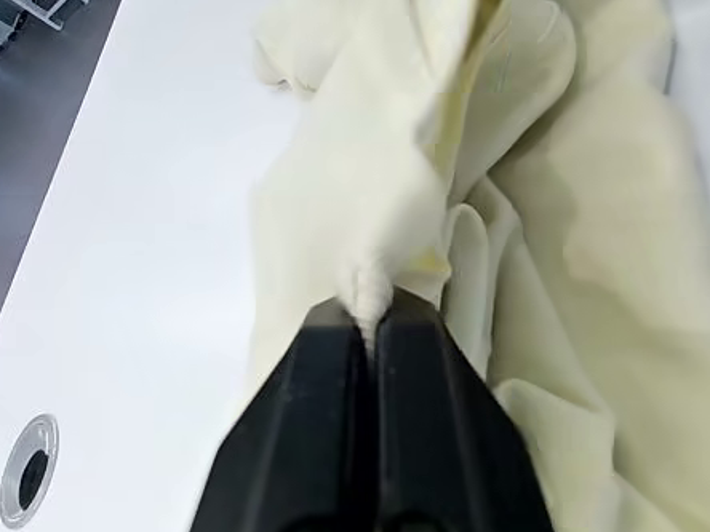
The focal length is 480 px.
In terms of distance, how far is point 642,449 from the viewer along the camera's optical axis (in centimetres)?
9.8

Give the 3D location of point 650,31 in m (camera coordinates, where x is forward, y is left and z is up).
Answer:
(0.139, -0.087, 0.069)

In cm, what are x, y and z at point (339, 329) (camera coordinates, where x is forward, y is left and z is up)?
(7.2, 0.2, -1.0)

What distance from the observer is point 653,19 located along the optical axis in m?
0.140

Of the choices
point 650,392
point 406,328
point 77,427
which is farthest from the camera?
point 77,427

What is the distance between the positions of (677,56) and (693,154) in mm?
37

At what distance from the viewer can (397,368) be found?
66 millimetres

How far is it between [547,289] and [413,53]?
0.070 metres

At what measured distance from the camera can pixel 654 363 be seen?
4.06 inches

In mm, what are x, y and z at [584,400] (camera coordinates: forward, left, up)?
(106, -54, -31)

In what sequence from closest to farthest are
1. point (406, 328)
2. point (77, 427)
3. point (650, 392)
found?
1. point (406, 328)
2. point (650, 392)
3. point (77, 427)

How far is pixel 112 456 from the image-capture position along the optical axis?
0.865 feet

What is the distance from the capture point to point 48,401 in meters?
0.338

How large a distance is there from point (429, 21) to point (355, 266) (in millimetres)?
76

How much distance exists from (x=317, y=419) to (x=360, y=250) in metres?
0.038

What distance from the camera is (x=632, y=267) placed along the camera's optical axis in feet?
0.373

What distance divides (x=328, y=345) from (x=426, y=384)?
16mm

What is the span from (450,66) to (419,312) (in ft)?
0.235

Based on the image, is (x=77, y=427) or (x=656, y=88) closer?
(x=656, y=88)

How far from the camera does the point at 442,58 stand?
12.0cm

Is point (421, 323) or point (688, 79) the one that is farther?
point (688, 79)

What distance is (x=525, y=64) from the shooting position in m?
0.137

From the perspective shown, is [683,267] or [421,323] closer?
[421,323]
